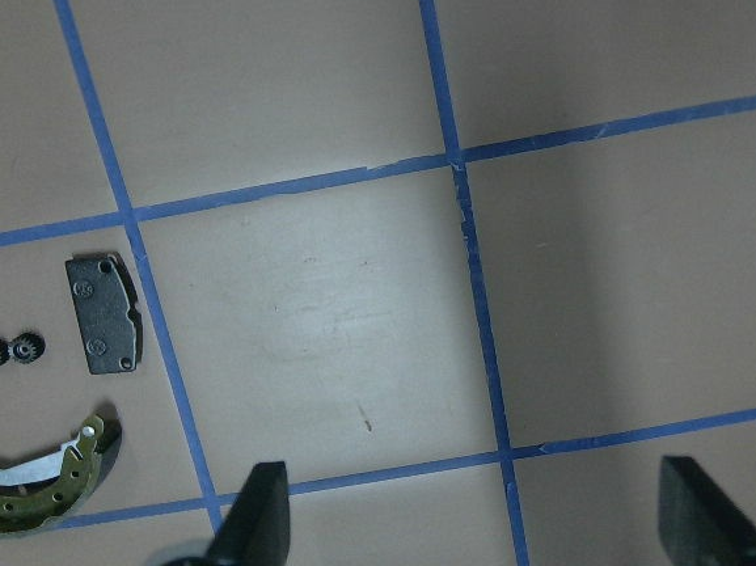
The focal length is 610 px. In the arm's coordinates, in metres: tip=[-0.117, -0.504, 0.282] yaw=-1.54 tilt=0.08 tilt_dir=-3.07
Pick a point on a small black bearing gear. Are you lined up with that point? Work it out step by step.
Small black bearing gear: at (28, 349)
Spot straight below the gripper: (440, 257)
Offset right in the image: about -0.312 m
Offset up in the image: about -0.063 m
Image right, in the arm's axes = (cos(yaw), sin(yaw)) = (cos(-1.54), sin(-1.54)) = (0.031, -1.000)
Image up, in the arm's axes = (-sin(yaw), cos(yaw)) = (1.000, 0.031)
Move = offset right * image right + offset up * image up = -0.312 * (0.031, -1.000) + (-0.063) * (1.000, 0.031) = (-0.073, 0.310) m
Goal = tip + move = (-0.117, -0.504) + (-0.073, 0.310) = (-0.190, -0.194) m
Length of the move = sqrt((-0.073)^2 + 0.310^2) = 0.318 m
Lined up (within 0.02 m)? 0.318 >= 0.02, so no
